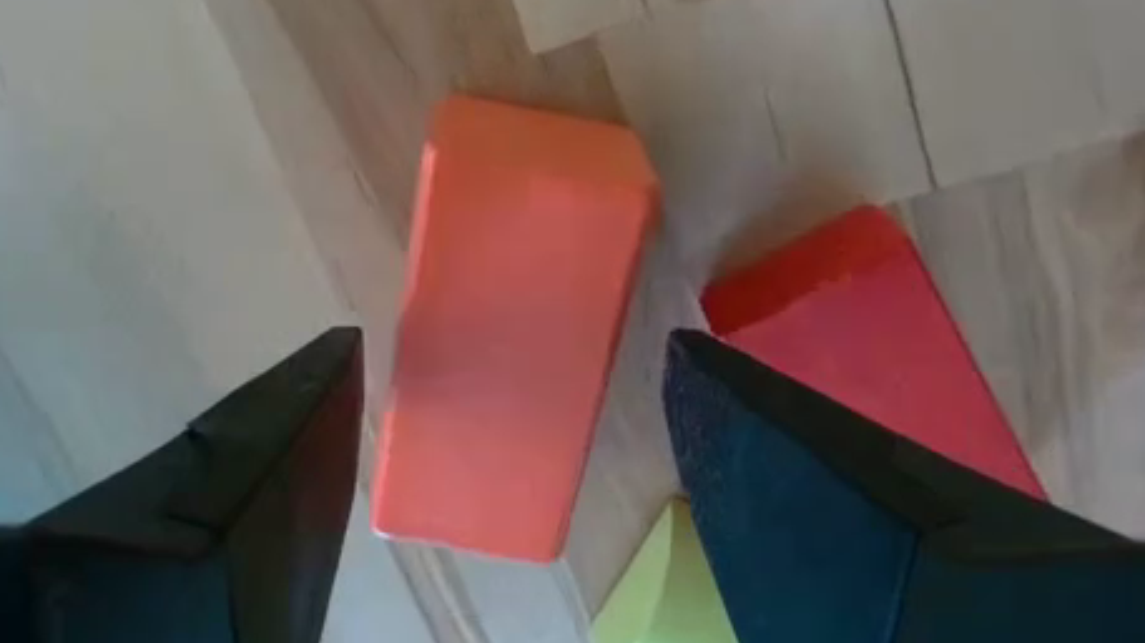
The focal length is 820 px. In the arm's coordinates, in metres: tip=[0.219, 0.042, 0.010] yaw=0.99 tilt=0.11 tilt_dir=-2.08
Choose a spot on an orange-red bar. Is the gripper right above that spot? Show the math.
Orange-red bar: at (510, 360)
Where the gripper would land: (530, 370)
Error right in the picture ≈ -0.003 m
Error up in the picture ≈ 0.003 m
Picture right, in the arm's axes = (cos(yaw), sin(yaw)) = (cos(0.99), sin(0.99)) = (0.549, 0.836)
Picture up, in the arm's axes = (-sin(yaw), cos(yaw)) = (-0.836, 0.549)
Move = error right × picture right + error up × picture up = -0.003 × (0.549, 0.836) + 0.003 × (-0.836, 0.549) = (-0.004, -0.001) m
New position = tip + move = (0.219, 0.042) + (-0.004, -0.001) = (0.215, 0.041) m
Length of the move = √((-0.004)² + (-0.001)²) = 0.004 m
Lined up (within 0.02 m)? 0.004 < 0.02, so yes
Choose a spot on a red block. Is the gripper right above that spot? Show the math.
Red block: at (872, 352)
Where the gripper would land: (530, 370)
Error right in the picture ≈ 0.050 m
Error up in the picture ≈ -0.003 m
Picture right, in the arm's axes = (cos(yaw), sin(yaw)) = (cos(0.99), sin(0.99)) = (0.549, 0.836)
Picture up, in the arm's axes = (-sin(yaw), cos(yaw)) = (-0.836, 0.549)
Move = error right × picture right + error up × picture up = 0.050 × (0.549, 0.836) + (-0.003) × (-0.836, 0.549) = (0.030, 0.040) m
New position = tip + move = (0.219, 0.042) + (0.030, 0.040) = (0.249, 0.082) m
Length of the move = √(0.030² + 0.040²) = 0.050 m
Lined up (within 0.02 m)? 0.050 ≥ 0.02, so no
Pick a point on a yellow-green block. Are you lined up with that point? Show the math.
Yellow-green block: at (674, 601)
Where the gripper would land: (530, 370)
Error right in the picture ≈ 0.026 m
Error up in the picture ≈ -0.055 m
Picture right, in the arm's axes = (cos(yaw), sin(yaw)) = (cos(0.99), sin(0.99)) = (0.549, 0.836)
Picture up, in the arm's axes = (-sin(yaw), cos(yaw)) = (-0.836, 0.549)
Move = error right × picture right + error up × picture up = 0.026 × (0.549, 0.836) + (-0.055) × (-0.836, 0.549) = (0.060, -0.008) m
New position = tip + move = (0.219, 0.042) + (0.060, -0.008) = (0.279, 0.034) m
Length of the move = √(0.060² + (-0.008)²) = 0.061 m
Lined up (within 0.02 m)? 0.061 ≥ 0.02, so no
